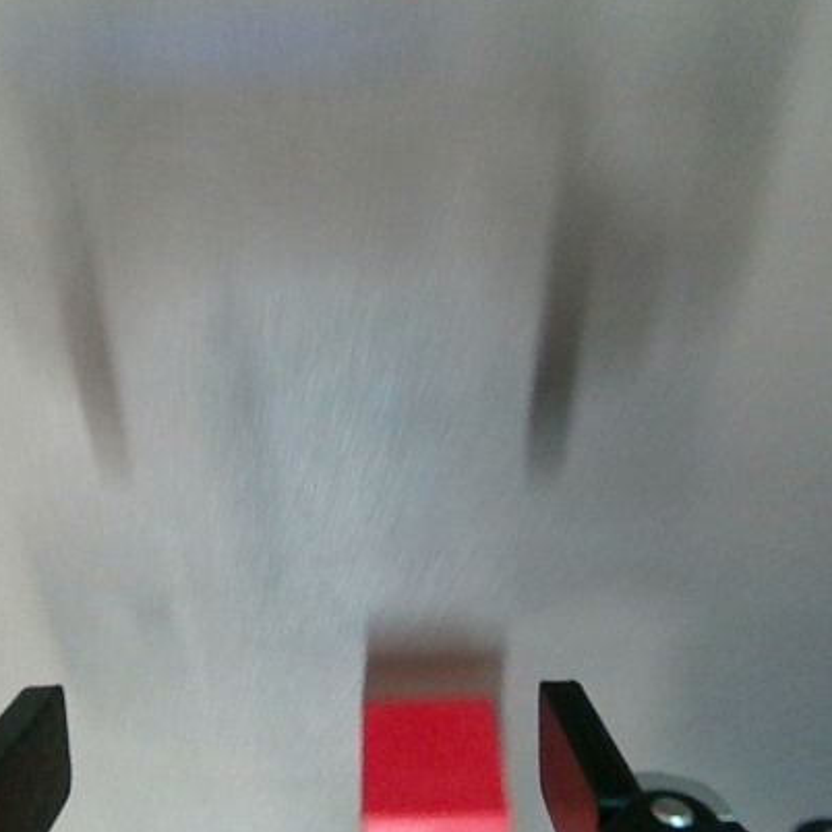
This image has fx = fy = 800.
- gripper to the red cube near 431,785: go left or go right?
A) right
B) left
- A)
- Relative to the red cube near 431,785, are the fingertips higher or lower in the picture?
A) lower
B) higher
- B)
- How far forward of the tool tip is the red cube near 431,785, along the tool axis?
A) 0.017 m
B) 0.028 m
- B)
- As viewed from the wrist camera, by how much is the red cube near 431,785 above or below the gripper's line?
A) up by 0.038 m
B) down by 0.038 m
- B)
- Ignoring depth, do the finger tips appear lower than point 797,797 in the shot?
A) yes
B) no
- B)
